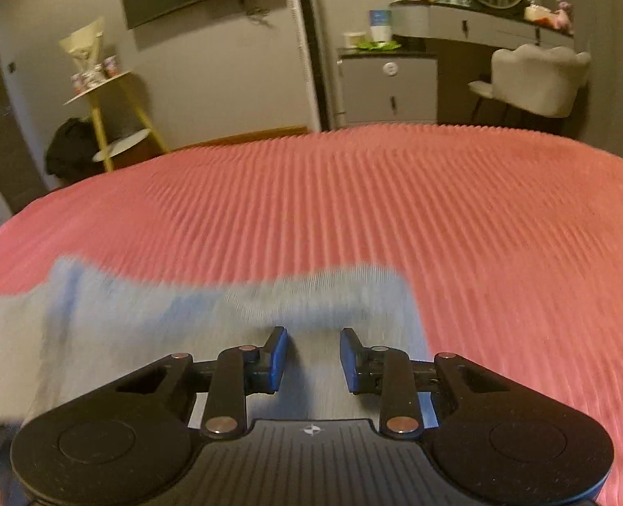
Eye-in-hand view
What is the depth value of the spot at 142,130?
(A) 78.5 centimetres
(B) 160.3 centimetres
(B) 160.3 centimetres
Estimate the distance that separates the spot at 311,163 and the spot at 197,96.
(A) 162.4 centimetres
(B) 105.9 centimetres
(A) 162.4 centimetres
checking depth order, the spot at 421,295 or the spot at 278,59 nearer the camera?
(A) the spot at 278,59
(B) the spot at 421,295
(B) the spot at 421,295
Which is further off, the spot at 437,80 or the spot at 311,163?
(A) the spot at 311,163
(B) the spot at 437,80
(B) the spot at 437,80
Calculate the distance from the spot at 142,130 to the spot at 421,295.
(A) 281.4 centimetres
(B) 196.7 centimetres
(B) 196.7 centimetres
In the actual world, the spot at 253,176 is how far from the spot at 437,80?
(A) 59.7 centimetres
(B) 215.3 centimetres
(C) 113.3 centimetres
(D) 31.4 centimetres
(C) 113.3 centimetres
